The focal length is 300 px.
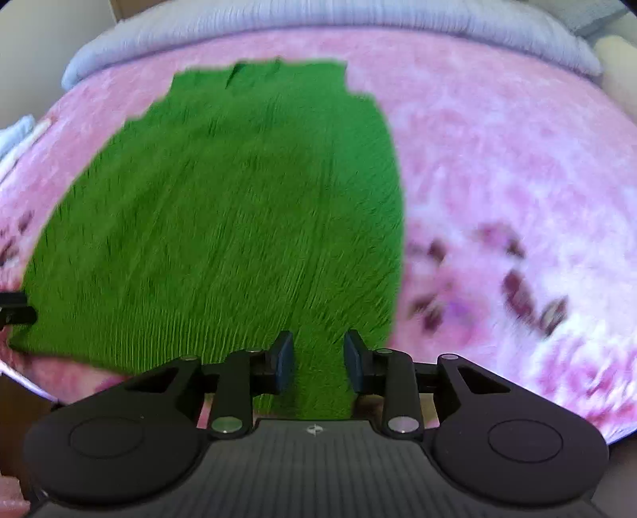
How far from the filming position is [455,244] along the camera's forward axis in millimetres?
214

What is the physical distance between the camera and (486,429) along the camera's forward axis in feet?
0.168

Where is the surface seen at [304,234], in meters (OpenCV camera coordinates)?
(-0.008, -0.027, 0.200)

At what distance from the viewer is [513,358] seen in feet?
0.532

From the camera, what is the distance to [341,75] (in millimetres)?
381

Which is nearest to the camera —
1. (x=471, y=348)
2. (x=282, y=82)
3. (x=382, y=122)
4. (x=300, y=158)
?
(x=471, y=348)

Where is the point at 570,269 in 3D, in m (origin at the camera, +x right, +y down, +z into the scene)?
(0.224, -0.004, 0.192)

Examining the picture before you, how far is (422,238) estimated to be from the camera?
0.719 ft

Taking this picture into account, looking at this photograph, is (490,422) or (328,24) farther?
(328,24)

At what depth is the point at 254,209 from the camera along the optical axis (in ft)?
0.697

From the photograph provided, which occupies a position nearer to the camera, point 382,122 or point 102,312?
point 102,312

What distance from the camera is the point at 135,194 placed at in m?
0.228

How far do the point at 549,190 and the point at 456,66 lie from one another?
37.0 cm

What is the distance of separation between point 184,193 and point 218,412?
0.208 meters

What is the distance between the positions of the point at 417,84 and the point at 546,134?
0.717 ft

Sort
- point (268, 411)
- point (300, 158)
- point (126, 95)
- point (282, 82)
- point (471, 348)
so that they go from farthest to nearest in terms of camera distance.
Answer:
point (126, 95)
point (282, 82)
point (300, 158)
point (471, 348)
point (268, 411)

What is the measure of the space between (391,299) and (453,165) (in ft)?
0.584

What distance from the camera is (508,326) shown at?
0.571ft

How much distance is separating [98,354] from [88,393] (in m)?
0.042

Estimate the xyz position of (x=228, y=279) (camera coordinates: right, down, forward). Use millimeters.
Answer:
(-56, 4, 184)

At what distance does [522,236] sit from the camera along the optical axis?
0.214 metres

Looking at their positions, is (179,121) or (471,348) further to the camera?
(179,121)

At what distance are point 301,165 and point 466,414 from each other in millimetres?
222
